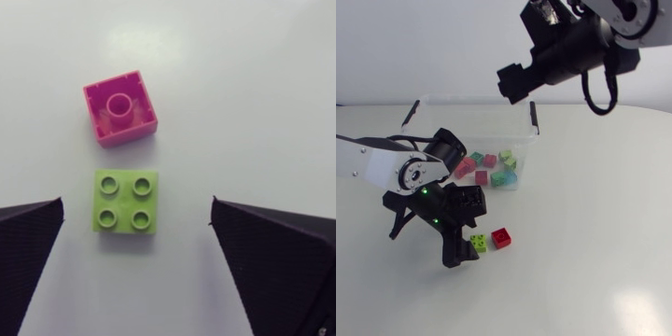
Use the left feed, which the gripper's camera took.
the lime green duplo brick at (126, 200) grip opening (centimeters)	3.0
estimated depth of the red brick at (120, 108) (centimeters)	13.5
